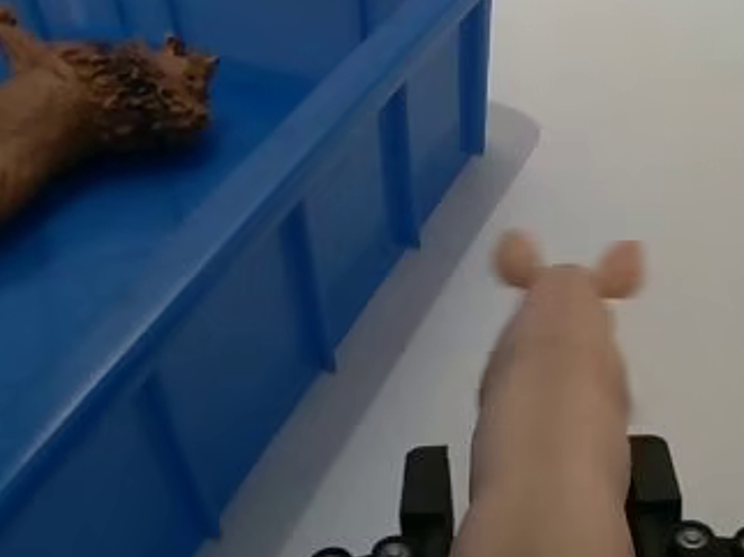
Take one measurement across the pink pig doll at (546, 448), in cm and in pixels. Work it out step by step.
True size ≈ 2.8 cm
Edge pixels: (473, 448), (630, 449)
Size in the image = √((630 − 473)² + (449 − 448)²) = 157 px
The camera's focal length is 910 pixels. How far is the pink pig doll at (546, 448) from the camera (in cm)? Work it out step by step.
Distance from the camera = focal length × true size ÷ size in the image = 910 × 2.8 ÷ 157 = 16.2 cm
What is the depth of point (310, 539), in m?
0.195
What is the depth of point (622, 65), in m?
0.342
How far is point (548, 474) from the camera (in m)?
0.150
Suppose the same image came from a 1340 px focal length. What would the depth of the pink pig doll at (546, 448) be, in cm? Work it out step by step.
Distance from the camera = focal length × true size ÷ size in the image = 1340 × 2.8 ÷ 157 = 23.9 cm
